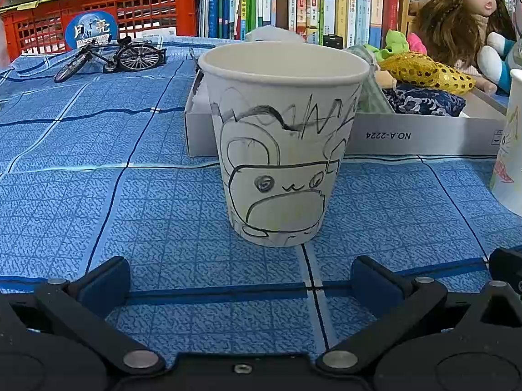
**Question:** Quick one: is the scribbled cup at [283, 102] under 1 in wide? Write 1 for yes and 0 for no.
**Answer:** 0

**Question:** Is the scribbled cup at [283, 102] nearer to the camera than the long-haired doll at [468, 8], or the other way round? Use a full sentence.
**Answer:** Of the two, the long-haired doll at [468, 8] and the scribbled cup at [283, 102], the one nearest the camera is the scribbled cup.

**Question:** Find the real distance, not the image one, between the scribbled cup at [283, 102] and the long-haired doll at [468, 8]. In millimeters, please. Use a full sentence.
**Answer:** A string stretched from the scribbled cup at [283, 102] to the long-haired doll at [468, 8] would measure 549 mm.

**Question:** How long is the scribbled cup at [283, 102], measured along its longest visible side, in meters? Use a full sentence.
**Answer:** The longest measurement of the scribbled cup at [283, 102] is around 0.10 m.

